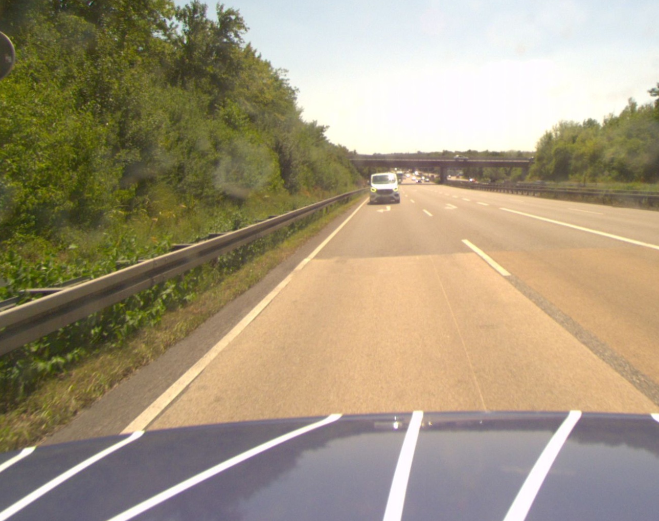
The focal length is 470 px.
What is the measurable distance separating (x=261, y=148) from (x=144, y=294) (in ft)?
79.2

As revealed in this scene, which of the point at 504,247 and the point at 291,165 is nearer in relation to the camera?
the point at 504,247

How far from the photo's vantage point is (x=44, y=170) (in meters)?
10.0

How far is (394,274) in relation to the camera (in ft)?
26.9

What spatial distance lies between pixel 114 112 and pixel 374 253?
306 inches

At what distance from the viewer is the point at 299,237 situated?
13.7 metres

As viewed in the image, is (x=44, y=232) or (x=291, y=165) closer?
(x=44, y=232)

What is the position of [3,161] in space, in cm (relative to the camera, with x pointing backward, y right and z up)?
(-895, -537, 177)

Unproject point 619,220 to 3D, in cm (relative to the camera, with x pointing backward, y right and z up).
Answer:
(-1629, 1125, 141)

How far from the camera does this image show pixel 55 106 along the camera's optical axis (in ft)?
35.5

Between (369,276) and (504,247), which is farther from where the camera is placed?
(504,247)

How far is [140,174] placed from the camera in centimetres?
1326

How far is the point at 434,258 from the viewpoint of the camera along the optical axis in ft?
31.8

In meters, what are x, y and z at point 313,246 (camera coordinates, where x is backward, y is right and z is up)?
(-12.34, -0.30, 0.39)

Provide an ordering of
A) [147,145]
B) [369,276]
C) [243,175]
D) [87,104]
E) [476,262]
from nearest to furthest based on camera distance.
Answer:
1. [369,276]
2. [476,262]
3. [87,104]
4. [147,145]
5. [243,175]

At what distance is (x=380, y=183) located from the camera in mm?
29797

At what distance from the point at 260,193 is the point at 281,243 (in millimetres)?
11754

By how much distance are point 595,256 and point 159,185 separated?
40.5 ft

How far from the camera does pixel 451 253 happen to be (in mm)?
10050

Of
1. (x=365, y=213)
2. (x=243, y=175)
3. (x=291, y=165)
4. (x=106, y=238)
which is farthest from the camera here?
(x=291, y=165)

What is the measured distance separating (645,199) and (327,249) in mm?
18986

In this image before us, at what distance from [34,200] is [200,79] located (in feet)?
76.5

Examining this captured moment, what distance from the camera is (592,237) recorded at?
36.7ft
